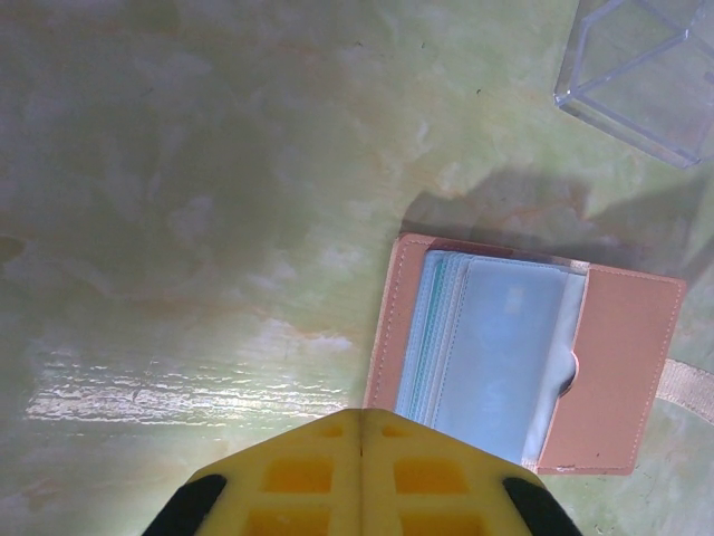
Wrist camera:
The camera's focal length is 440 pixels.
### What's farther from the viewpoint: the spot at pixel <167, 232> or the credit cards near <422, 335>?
The credit cards near <422, 335>, it's more distant.

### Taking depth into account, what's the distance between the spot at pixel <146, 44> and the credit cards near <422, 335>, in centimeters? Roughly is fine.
They're about 13 cm apart.

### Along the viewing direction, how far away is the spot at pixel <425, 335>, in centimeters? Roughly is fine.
16 cm from the camera.

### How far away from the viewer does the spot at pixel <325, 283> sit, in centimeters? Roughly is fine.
It's 15 cm away.

